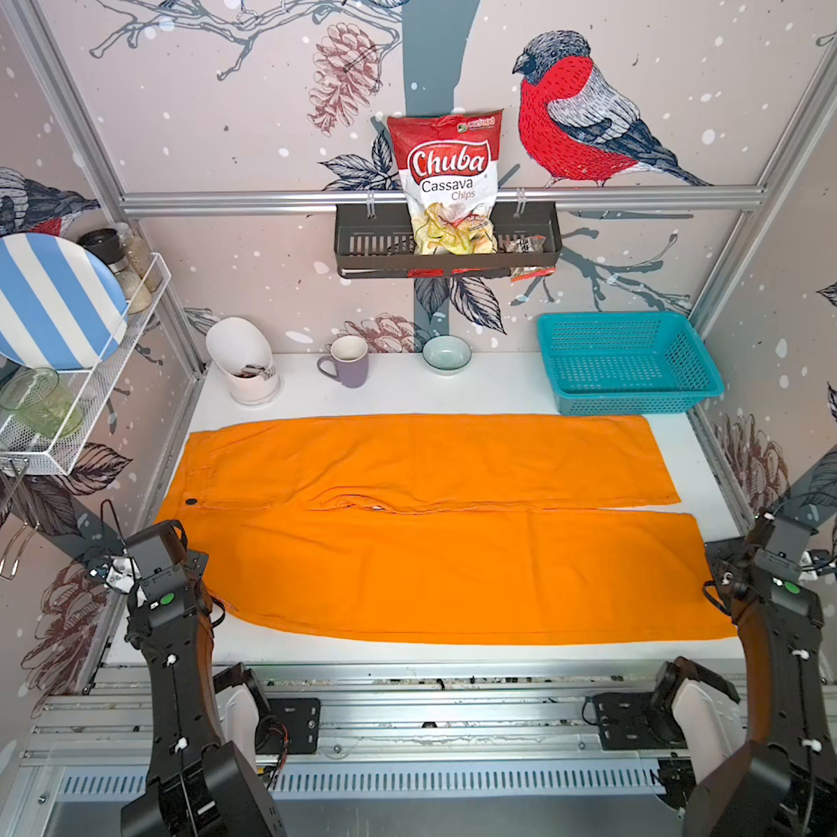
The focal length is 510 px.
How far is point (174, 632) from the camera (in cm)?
55.1
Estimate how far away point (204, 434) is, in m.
1.094
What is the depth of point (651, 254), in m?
1.092
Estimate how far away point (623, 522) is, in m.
0.952
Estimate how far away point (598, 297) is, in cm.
118.3
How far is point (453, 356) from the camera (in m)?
1.209
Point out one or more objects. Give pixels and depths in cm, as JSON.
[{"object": "dark lid spice jar", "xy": [106, 242], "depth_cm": 80.5}, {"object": "teal plastic basket", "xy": [616, 362], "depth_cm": 123.6}]
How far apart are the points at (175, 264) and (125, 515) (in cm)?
53.0
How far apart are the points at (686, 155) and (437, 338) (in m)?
0.607
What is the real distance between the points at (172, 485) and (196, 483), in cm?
4.8
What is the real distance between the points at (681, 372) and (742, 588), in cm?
68.2
